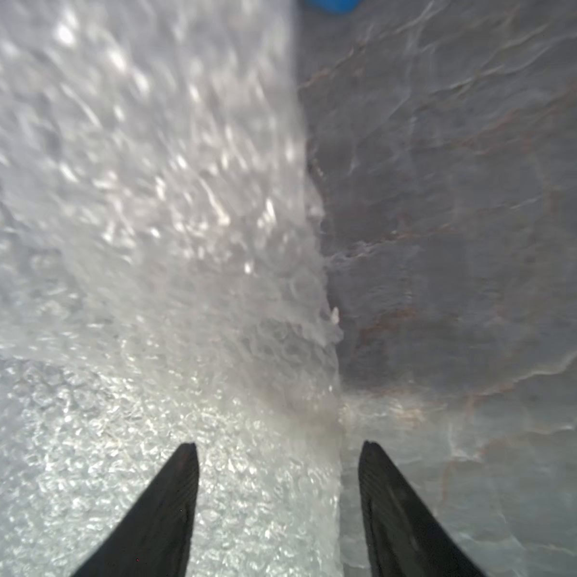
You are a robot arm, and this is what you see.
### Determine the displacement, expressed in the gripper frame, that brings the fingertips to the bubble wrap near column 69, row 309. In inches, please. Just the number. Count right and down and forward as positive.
-3.6, -0.5, 2.3

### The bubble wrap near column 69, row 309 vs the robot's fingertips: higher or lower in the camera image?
higher

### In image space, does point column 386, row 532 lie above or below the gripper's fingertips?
below

